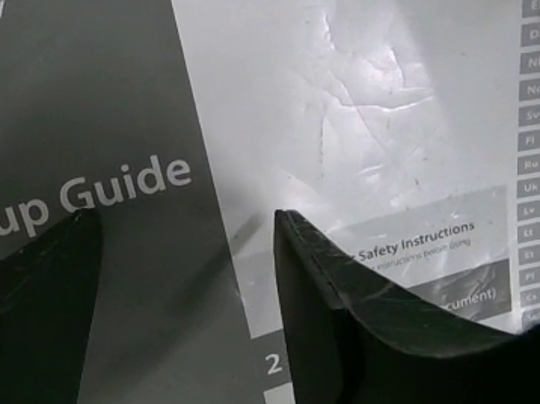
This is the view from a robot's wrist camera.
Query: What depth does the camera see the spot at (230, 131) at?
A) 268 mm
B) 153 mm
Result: B
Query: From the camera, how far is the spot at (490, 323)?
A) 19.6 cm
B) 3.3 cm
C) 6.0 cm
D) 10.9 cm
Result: A
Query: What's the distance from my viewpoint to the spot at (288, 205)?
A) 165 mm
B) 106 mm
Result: A
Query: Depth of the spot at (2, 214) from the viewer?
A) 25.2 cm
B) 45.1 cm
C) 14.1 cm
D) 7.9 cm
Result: C
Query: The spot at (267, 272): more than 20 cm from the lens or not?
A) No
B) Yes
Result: A
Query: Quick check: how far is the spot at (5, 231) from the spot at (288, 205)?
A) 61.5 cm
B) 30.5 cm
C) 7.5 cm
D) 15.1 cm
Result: C
